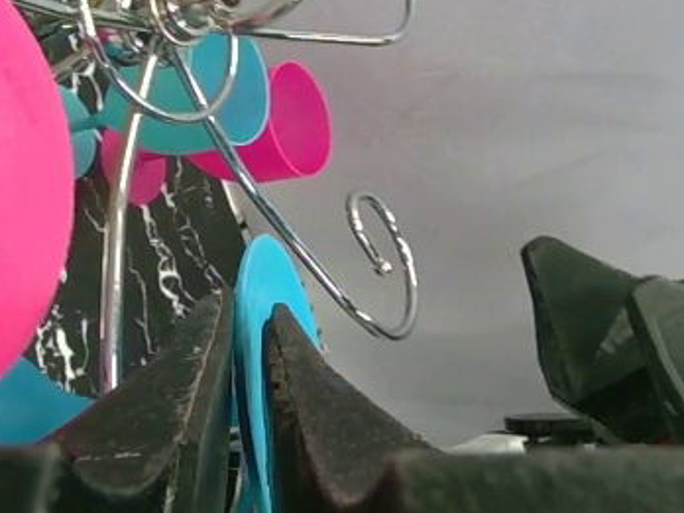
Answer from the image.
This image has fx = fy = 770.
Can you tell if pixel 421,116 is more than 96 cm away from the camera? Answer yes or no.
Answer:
no
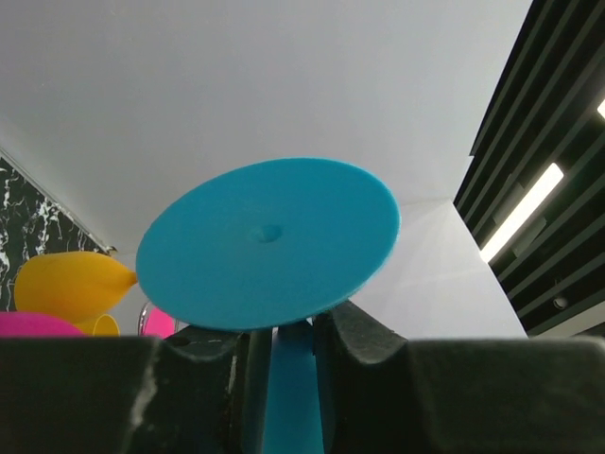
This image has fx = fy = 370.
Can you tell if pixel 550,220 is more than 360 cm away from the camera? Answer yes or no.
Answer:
no
